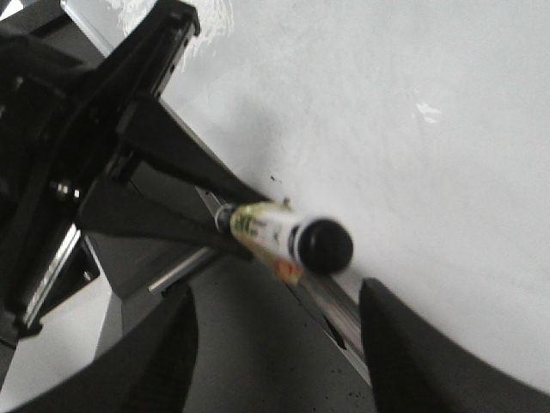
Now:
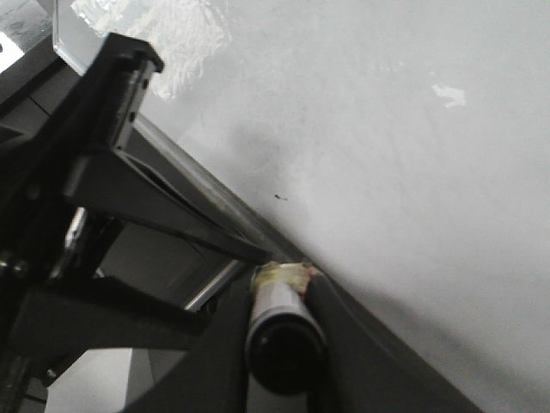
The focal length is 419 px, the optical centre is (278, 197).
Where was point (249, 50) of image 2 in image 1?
[265, 39]
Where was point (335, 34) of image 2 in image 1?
[348, 38]
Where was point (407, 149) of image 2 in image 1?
[397, 149]
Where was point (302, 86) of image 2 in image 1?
[310, 80]
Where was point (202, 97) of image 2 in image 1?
[211, 75]
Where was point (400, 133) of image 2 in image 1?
[393, 135]
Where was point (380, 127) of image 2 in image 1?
[376, 127]
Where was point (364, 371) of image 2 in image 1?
on the gripper
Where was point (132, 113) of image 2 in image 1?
moved
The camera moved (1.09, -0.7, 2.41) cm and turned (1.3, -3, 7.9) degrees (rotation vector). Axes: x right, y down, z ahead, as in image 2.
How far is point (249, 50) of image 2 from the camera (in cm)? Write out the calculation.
Same point in image 1: (265, 39)
Lens distortion: small
Without the rotation = (265, 39) rotated by (-1.3, 3, -7.9) degrees = (266, 52)
Shift in x = 266 - 249 = 17 px
Pixels from centre = 266 - 278 = -12 px
Depth = (focal length · move right - pixels from centre · move ahead) / shift = (419 · 1.09 - (-12) · 2.41) / 17 = (456.71 - (-28.92)) / 17 = 485.63 / 17 = 28.6 cm
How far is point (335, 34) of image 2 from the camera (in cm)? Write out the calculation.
Same point in image 1: (348, 38)
Lens distortion: small
Without the rotation = (348, 38) rotated by (-1.3, 3, -7.9) degrees = (348, 38)
Shift in x = 348 - 335 = 13 px
Pixels from centre = 348 - 278 = 70 px
Depth = (focal length · move right - pixels from centre · move ahead) / shift = (419 · 1.09 - 70 · 2.41) / 13 = (456.71 - 168.7) / 13 = 288.01 / 13 = 22.2 cm
